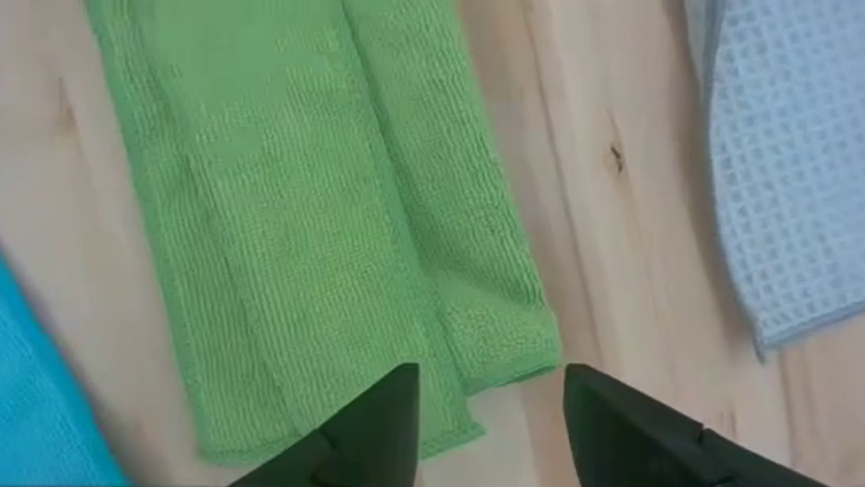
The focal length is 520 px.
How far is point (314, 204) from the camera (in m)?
0.182
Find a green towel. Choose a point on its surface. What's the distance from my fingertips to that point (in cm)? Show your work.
Where the fingertips would meet: at (492, 380), depth ~ 10.9 cm
Green towel: at (338, 240), depth ~ 18.2 cm
Ahead = object depth - fingertip depth = 18.2 - 10.9 = 7.3 cm
Right of the fingertips ~ -4.7 cm
Down from the fingertips ~ -3.7 cm
Distance = sqrt(ahead**2 + right**2 + down**2) = sqrt(7.3**2 + (-4.7)**2 + (-3.7)**2) = 9.4 cm
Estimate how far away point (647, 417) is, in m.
0.078
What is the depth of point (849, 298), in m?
0.214
